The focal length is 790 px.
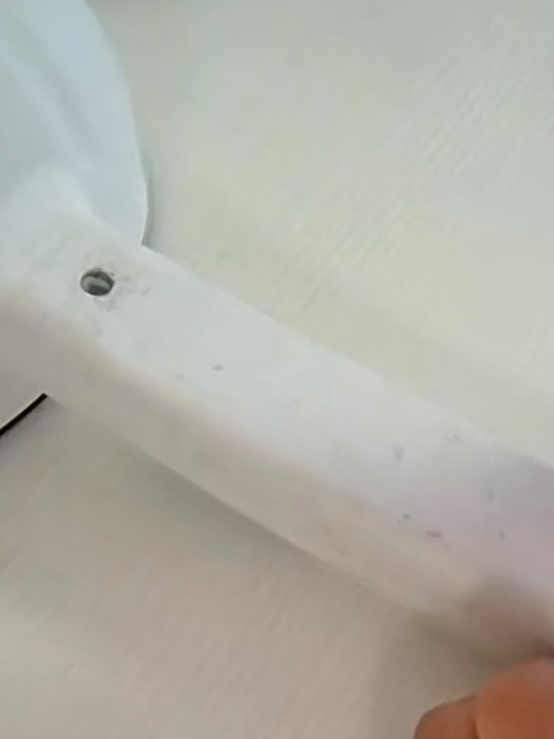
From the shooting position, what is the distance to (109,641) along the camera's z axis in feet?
0.65

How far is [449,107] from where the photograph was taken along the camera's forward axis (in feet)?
1.11

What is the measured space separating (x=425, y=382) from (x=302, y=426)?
6.9 centimetres

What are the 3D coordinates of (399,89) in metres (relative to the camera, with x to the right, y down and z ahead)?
(0.055, -0.127, 0.345)

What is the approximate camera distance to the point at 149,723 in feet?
0.62

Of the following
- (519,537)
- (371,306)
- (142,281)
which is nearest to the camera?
(519,537)

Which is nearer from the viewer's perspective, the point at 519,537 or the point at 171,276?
the point at 519,537

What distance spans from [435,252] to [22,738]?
18.8 cm

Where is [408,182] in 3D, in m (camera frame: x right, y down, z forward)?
(0.052, -0.074, 0.301)

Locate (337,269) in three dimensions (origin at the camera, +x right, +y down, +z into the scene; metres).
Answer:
(0.021, -0.035, 0.270)

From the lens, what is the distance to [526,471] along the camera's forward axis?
0.18 m

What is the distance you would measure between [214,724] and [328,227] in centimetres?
16.6

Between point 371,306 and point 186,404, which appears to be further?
point 371,306

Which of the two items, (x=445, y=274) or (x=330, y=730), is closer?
(x=330, y=730)

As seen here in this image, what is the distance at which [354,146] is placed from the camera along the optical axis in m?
0.32

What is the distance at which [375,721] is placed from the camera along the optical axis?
185 millimetres

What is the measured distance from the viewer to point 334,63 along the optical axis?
36.4cm

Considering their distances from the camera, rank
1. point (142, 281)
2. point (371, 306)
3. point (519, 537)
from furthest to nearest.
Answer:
1. point (371, 306)
2. point (142, 281)
3. point (519, 537)

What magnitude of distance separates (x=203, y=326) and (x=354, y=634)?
0.08m

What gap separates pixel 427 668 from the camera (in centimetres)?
18.6

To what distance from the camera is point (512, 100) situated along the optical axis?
1.138 ft

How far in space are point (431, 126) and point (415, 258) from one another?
8.2cm

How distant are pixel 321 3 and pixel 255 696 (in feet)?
1.10
